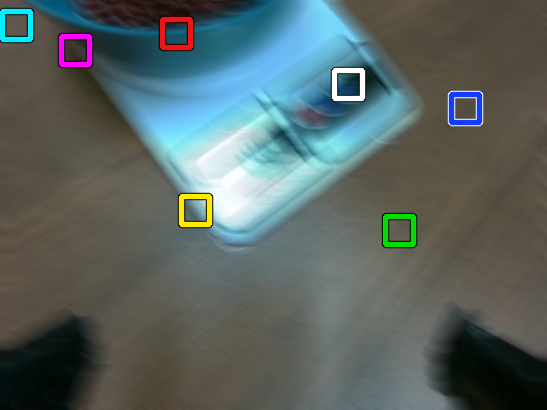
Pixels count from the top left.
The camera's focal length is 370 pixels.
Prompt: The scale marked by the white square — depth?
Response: 23.8 cm

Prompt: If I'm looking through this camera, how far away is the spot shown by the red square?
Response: 15.1 cm

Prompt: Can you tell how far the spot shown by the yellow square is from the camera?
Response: 23.6 cm

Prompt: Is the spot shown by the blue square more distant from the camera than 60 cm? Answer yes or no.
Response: no

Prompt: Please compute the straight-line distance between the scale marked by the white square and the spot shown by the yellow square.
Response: 12.7 cm

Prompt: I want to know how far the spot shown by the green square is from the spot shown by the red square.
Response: 17.2 cm

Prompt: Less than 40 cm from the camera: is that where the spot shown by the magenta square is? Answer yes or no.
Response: yes

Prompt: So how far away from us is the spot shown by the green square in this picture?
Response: 23.7 cm

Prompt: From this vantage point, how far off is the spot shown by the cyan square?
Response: 26.1 cm

